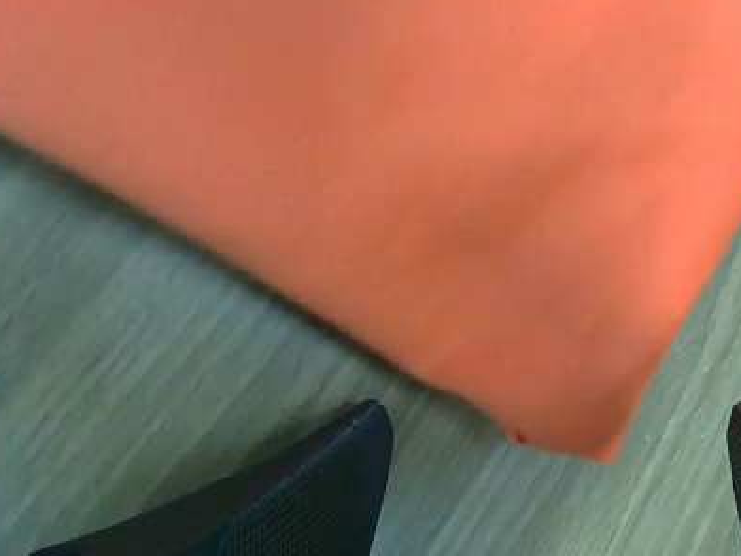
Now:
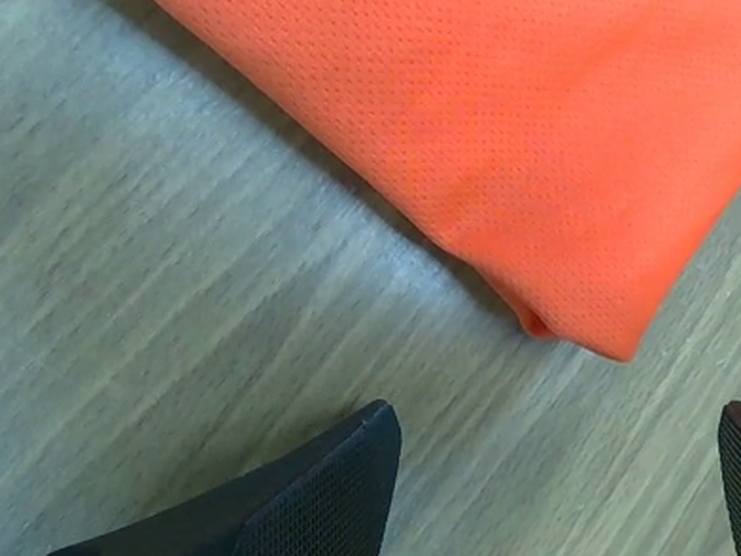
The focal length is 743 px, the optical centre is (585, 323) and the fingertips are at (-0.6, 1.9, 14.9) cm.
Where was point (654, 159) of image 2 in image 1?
[622, 269]
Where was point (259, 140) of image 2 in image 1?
[230, 301]
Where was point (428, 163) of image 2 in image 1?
[399, 306]
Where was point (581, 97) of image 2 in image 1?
[544, 223]
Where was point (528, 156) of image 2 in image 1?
[497, 285]
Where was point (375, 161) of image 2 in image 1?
[346, 311]
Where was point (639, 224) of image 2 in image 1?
[614, 329]
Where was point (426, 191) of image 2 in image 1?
[398, 331]
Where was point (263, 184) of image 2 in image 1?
[238, 341]
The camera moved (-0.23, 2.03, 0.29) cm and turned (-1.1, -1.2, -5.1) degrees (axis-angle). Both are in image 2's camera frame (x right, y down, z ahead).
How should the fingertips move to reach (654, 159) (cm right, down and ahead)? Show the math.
Match in image 1: (622, 269)
Lens distortion: small
Without the rotation = (622, 269) rotated by (1.1, 1.2, 5.1) degrees = (643, 259)
Disparity in y = 259 - 159 = 100 px
Pixels from centre = 259 - 323 = -64 px
Depth = (focal length × move down - pixels from centre × move ahead) / disparity = (743 × 2.03 - (-64) × 0.29) / 100 = (1508.29 - (-18.56)) / 100 = 1526.85 / 100 = 15.3 cm
Right of the camera = (x - centre x) × depth / focal length = (654 - 585) × 15.3 / 743 = 1.4 cm
Down from the camera = (y - centre y) × depth / focal length = (159 - 323) × 15.3 / 743 = -3.4 cm
Offset = (right, down, depth) - fingertips = (1.4, -3.4, 15.3) - (-0.6, 1.9, 14.9) = (2.0, -5.3, 0.4) cm
Between the fingers? no
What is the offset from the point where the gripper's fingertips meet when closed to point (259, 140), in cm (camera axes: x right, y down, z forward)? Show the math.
Match in image 1: (230, 301)
Lens distortion: small
Without the rotation = (230, 301) rotated by (1.1, 1.2, 5.1) degrees = (252, 256)
Disparity in y = 256 - 140 = 116 px
Pixels from centre = 256 - 323 = -67 px
Depth = (focal length × move down - pixels from centre × move ahead) / disparity = (743 × 2.03 - (-67) × 0.29) / 116 = (1508.29 - (-19.43)) / 116 = 1527.72 / 116 = 13.2 cm
Right of the camera = (x - centre x) × depth / focal length = (259 - 585) × 13.2 / 743 = -5.8 cm
Down from the camera = (y - centre y) × depth / focal length = (140 - 323) × 13.2 / 743 = -3.3 cm
Offset = (right, down, depth) - fingertips = (-5.8, -3.3, 13.2) - (-0.6, 1.9, 14.9) = (-5.2, -5.2, -1.7) cm
Between the fingers? no
